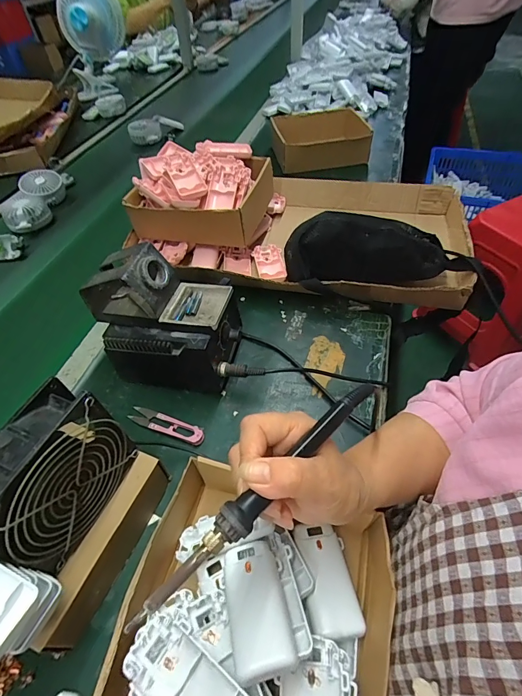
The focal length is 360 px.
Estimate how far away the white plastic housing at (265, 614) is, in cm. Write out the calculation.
Opposite edges: (244, 544), (268, 679)
Real size ~ 10.6 cm
Apparent size = sqrt((268 - 244)**2 + (679 - 544)**2) = 137 px
Distance from the camera = focal length * real size / apparent size = 360 * 10.6 / 137 = 27.9 cm
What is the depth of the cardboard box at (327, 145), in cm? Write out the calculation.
Opposite edges: (272, 147), (372, 135)
Real size ~ 25.1 cm
Apparent size = sqrt((372 - 272)**2 + (147 - 135)**2) = 101 px
Distance from the camera = focal length * real size / apparent size = 360 * 25.1 / 101 = 89.5 cm
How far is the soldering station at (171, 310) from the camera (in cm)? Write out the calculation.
Opposite edges: (84, 302), (237, 302)
Real size ~ 18.9 cm
Apparent size = 237 - 84 = 153 px
Distance from the camera = focal length * real size / apparent size = 360 * 18.9 / 153 = 44.5 cm
